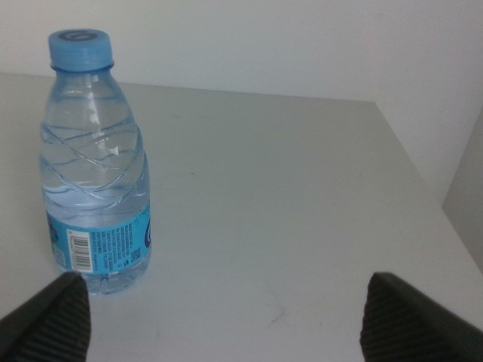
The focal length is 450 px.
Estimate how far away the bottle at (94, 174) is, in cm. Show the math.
True size: about 16.2 cm
Endpoints: (85, 30), (102, 292)
Size in pixels = sqrt((102 - 85)^2 + (292 - 30)^2) = 263 px
Depth = focal length * true size / size in pixels = 450 * 16.2 / 263 = 27.7 cm
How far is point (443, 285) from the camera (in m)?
0.323
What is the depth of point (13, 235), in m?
0.343
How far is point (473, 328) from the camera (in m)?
0.087
